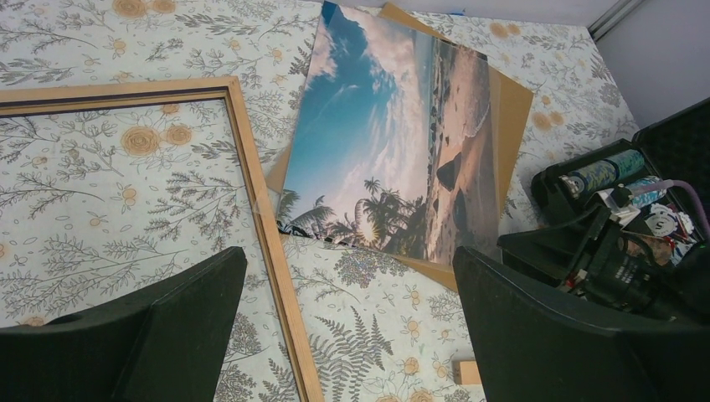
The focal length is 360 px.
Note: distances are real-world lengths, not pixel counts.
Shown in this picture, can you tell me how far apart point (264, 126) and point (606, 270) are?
0.42 metres

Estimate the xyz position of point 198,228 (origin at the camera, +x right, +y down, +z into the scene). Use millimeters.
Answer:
(-174, 25, 393)

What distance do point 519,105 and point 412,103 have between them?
208mm

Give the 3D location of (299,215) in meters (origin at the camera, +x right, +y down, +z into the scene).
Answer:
(-0.068, 0.013, 0.427)

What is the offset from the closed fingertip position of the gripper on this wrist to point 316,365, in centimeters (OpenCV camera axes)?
(-4.0, 15.0, 22.9)

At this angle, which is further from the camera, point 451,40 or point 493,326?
point 451,40

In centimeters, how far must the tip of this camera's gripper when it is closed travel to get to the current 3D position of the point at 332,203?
29.9

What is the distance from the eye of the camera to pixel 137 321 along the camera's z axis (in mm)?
75

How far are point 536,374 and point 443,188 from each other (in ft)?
1.42

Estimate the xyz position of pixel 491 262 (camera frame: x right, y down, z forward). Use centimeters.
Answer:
(4.5, 1.9, 12.1)

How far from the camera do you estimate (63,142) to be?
0.38 metres

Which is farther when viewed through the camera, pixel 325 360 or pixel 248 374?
pixel 325 360

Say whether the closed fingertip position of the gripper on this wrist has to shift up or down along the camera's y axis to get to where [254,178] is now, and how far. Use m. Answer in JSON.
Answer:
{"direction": "up", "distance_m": 0.049}

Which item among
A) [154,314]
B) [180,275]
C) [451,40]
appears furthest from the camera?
[451,40]

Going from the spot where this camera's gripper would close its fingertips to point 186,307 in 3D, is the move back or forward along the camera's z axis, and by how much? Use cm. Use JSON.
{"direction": "back", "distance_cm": 5.3}

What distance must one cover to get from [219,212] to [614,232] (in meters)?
0.43

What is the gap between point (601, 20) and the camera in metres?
0.78

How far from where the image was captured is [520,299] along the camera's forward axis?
0.09 metres

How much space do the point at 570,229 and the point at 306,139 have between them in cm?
33.0

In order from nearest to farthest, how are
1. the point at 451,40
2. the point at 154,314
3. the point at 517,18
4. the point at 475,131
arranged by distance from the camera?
1. the point at 154,314
2. the point at 475,131
3. the point at 451,40
4. the point at 517,18

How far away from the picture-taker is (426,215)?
480mm

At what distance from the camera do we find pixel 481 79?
61.1 cm

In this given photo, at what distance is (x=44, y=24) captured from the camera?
42.7 cm

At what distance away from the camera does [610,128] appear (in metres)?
0.67

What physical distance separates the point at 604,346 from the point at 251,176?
0.40 m

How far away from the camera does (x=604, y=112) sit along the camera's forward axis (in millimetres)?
686

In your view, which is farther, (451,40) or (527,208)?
(451,40)
